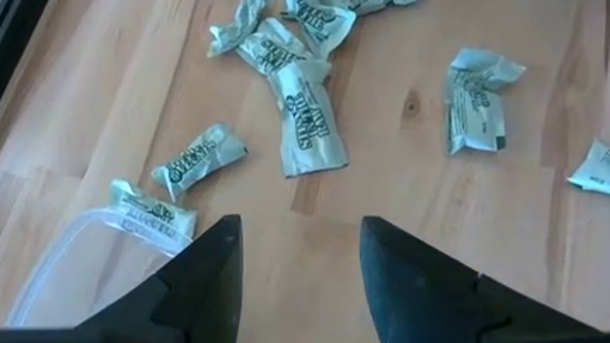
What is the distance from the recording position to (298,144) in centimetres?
23.8

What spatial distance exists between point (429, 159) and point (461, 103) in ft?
0.10

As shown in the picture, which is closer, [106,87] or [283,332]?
[283,332]

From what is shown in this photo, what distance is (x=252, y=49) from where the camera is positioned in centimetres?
26.0

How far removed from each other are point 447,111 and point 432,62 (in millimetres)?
30

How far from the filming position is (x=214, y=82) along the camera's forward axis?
268 mm

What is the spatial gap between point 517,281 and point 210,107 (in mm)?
179

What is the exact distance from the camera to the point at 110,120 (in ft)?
0.90

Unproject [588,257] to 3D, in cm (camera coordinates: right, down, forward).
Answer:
(11.8, 3.6, 20.3)

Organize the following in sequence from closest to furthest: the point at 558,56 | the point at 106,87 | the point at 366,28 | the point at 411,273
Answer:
the point at 411,273 < the point at 558,56 < the point at 366,28 < the point at 106,87

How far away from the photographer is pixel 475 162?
224mm

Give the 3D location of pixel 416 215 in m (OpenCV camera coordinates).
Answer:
(0.052, 0.021, 0.221)

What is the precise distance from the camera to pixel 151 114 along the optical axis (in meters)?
0.27

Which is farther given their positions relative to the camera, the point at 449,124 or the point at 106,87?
the point at 106,87

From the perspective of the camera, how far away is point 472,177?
222mm

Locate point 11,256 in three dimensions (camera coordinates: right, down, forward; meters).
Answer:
(-0.177, 0.052, 0.259)

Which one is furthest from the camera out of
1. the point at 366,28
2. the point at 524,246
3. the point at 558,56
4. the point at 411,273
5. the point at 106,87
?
the point at 106,87

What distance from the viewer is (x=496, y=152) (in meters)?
0.22

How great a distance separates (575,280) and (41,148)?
300mm

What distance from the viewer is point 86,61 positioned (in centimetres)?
29.4

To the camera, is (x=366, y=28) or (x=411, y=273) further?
(x=366, y=28)

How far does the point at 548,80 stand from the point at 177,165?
191mm

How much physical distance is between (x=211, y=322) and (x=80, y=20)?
0.31 m
